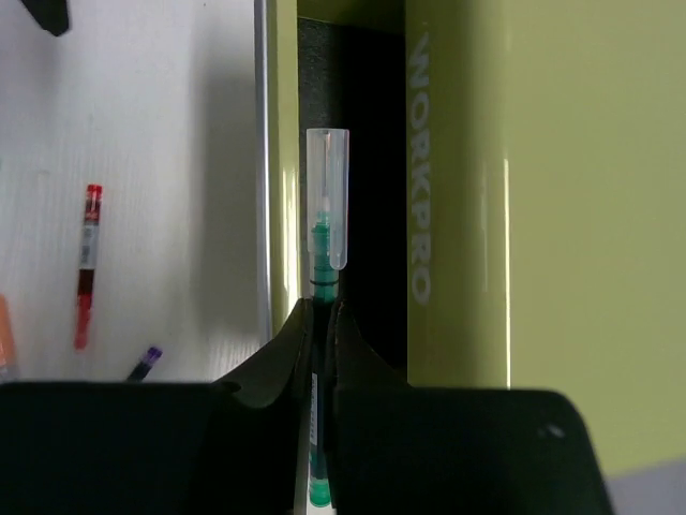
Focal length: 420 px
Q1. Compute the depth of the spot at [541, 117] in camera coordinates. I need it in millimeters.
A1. 171 mm.

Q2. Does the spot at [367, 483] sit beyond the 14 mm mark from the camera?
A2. Yes.

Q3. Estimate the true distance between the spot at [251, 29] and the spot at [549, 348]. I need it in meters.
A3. 0.319 m.

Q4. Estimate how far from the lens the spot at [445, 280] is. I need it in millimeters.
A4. 184 mm.

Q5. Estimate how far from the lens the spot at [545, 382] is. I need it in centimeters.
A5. 16.8 cm.

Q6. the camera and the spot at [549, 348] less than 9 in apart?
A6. Yes.

